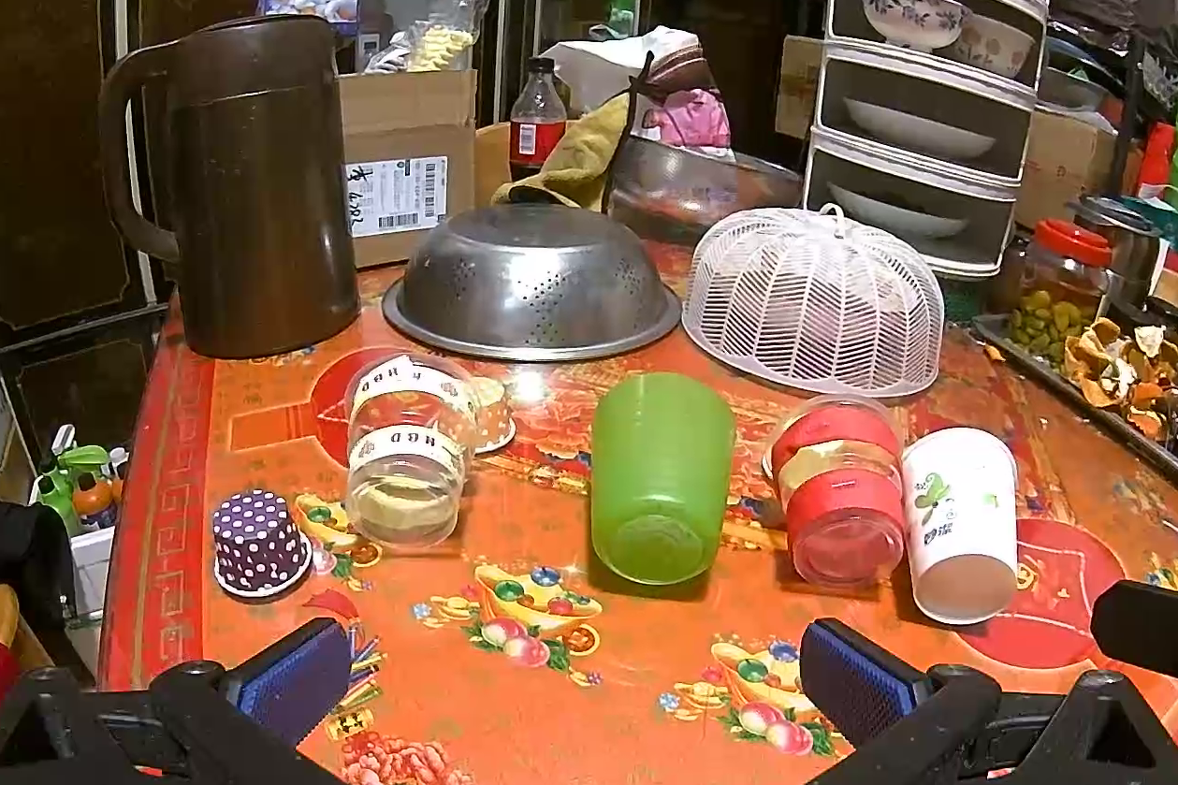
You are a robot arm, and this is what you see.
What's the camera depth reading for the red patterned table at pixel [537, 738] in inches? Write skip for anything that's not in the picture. 9.6 inches
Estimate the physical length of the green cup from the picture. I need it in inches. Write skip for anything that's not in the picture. 3.9 inches
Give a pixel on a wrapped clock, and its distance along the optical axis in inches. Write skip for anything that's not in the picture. skip
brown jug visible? yep
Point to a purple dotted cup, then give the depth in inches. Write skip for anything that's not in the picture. [258, 542], 10.9 inches
